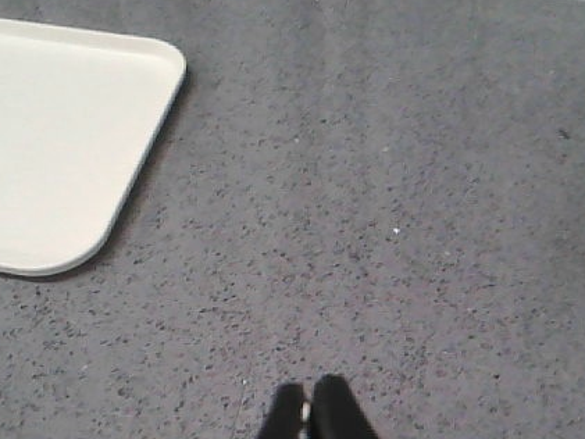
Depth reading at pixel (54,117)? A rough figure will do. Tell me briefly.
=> Looks like 464 mm.
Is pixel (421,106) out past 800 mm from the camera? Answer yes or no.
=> no
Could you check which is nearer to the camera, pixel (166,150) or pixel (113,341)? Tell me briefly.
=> Pixel (113,341) is the nearer one.
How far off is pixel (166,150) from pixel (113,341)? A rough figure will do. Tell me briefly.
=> My estimate is 145 mm.
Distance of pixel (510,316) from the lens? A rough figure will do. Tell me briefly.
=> About 350 mm from the camera.
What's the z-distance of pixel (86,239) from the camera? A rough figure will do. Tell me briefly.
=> I'd estimate 386 mm.
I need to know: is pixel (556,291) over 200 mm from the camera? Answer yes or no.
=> yes
